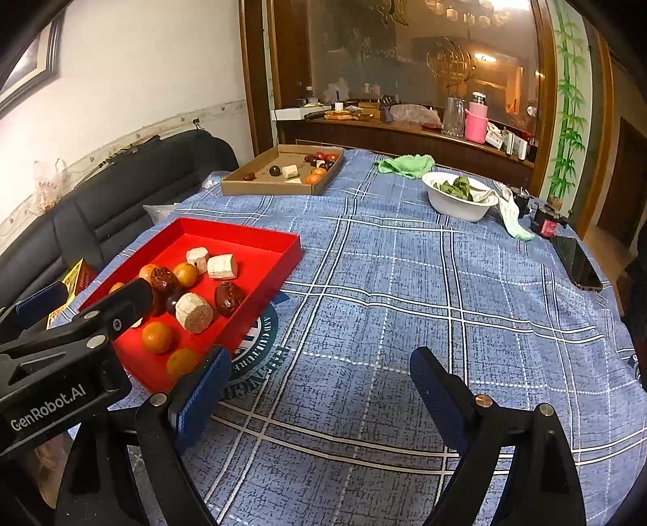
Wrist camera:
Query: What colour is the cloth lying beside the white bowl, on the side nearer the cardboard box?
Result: The cloth is green.
Query: Point (373, 361) or point (423, 122), which one's closer?
Result: point (373, 361)
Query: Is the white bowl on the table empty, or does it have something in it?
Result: The white bowl has something green and leafy in it.
Query: Which one's nearer, point (453, 111) or the tray located at (243, 236)?
Result: tray located at (243, 236)
Query: Report the depth value at point (311, 126). Measure in inches. Leave out the unit.
Result: 38.6
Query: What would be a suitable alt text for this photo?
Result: Black robot grippers reach over a table with a patterned blue cloth, a red tray of small food items, a cardboard box and a white bowl.
